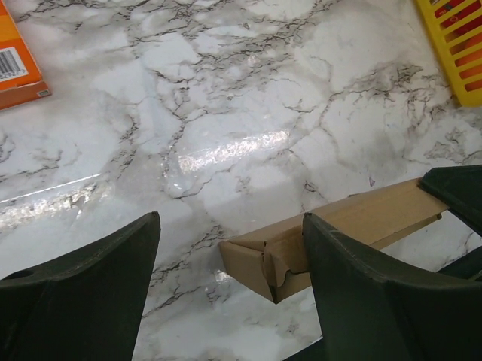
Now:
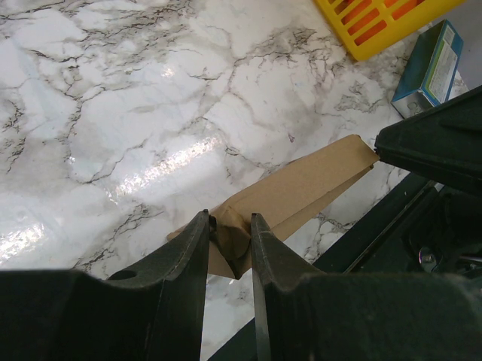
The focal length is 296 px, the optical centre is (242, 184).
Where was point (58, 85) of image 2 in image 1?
[169, 104]
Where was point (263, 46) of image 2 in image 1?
[363, 81]
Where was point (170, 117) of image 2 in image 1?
[259, 146]
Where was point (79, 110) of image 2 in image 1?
[182, 130]
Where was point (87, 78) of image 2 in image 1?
[194, 100]
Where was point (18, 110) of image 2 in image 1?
[134, 124]
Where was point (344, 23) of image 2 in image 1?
[457, 65]
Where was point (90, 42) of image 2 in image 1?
[202, 66]
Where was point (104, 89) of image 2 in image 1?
[206, 112]
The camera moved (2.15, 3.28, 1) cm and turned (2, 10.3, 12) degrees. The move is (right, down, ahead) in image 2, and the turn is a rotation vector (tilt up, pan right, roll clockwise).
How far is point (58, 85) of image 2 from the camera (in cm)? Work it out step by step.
Same point in image 1: (169, 104)
Lens distortion: small
Without the rotation = (169, 104) rotated by (-2, -10.3, -12) degrees = (95, 134)
Shift in y = 134 - 85 = 49 px
Pixels from centre = 134 - 184 = -50 px
Depth = (focal length * move down - pixels from centre * move ahead) / shift = (296 * 3.28 - (-50) * 1) / 49 = (970.88 - (-50)) / 49 = 1020.88 / 49 = 20.8 cm
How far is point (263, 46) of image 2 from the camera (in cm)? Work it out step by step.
Same point in image 1: (363, 81)
Lens distortion: small
Without the rotation = (363, 81) rotated by (-2, -10.3, -12) degrees = (283, 81)
Shift in y = 81 - 46 = 35 px
Pixels from centre = 81 - 184 = -103 px
Depth = (focal length * move down - pixels from centre * move ahead) / shift = (296 * 3.28 - (-103) * 1) / 35 = (970.88 - (-103)) / 35 = 1073.88 / 35 = 30.7 cm
